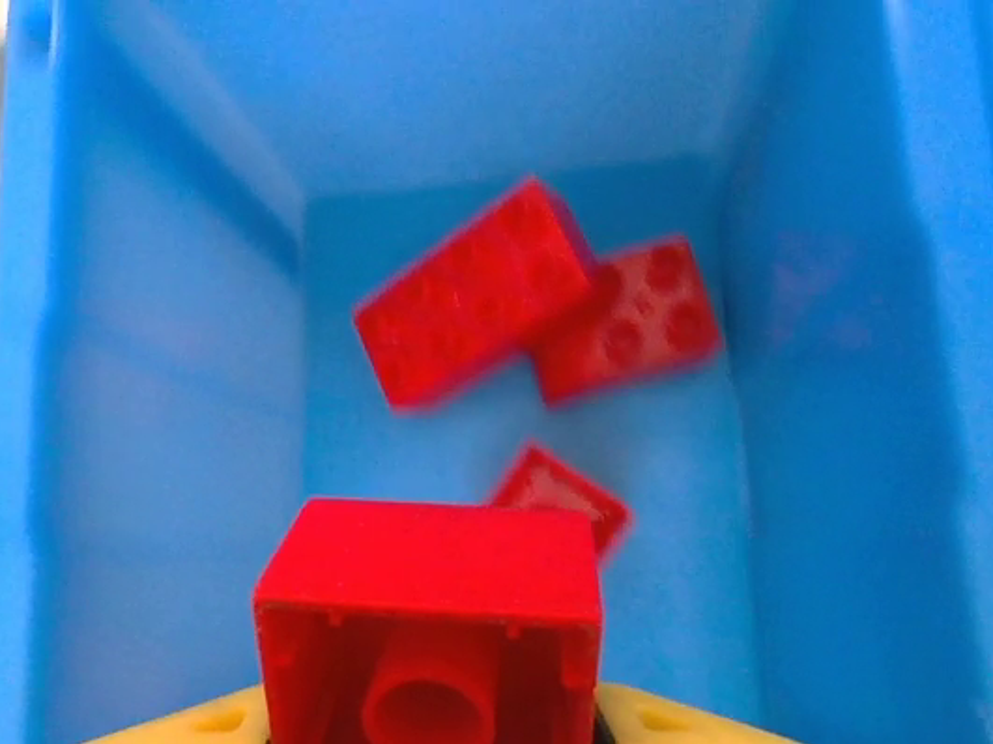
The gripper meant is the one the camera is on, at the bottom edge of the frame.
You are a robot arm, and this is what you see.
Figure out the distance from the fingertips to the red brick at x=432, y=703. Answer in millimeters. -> 22 millimeters
